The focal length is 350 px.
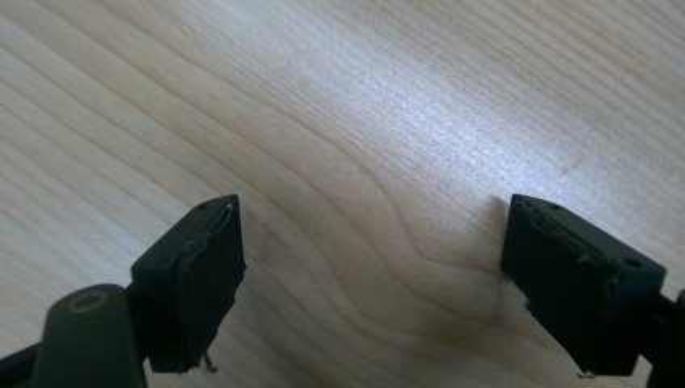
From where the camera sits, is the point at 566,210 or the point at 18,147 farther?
the point at 18,147

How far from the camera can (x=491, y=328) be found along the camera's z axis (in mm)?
105

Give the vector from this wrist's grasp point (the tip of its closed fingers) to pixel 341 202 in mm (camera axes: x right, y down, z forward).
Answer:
(-9, -4, -3)

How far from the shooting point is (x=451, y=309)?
10.6 cm

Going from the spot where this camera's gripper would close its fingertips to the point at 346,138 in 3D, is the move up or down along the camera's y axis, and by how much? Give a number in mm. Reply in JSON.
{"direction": "up", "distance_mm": 24}

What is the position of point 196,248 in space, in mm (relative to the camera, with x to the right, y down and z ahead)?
(-29, 11, 70)

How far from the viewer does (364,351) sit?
0.108 meters

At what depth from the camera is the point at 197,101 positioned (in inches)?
4.49

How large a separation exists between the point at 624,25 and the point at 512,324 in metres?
0.094

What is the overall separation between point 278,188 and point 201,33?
0.188ft

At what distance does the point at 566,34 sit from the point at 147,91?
0.133 m

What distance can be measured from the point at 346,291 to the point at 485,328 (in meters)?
0.043

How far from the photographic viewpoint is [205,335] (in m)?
0.071

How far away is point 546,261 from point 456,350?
0.047 meters

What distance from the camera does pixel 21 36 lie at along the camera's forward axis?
121 mm

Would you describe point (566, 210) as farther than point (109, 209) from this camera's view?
No

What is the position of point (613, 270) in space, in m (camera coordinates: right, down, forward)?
(0.045, 0.013, 0.058)

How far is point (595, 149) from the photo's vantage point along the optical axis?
0.103 meters

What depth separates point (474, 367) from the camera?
4.13 inches

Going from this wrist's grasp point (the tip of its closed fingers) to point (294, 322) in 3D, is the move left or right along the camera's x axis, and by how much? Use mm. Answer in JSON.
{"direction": "left", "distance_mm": 24}

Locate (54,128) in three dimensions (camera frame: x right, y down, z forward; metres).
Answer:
(-0.098, -0.022, 0.119)

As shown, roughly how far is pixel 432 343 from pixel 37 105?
152 mm

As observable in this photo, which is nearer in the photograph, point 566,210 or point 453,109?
point 566,210

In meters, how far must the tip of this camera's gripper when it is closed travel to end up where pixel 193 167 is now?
0.059

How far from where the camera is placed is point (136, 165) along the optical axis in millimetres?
115
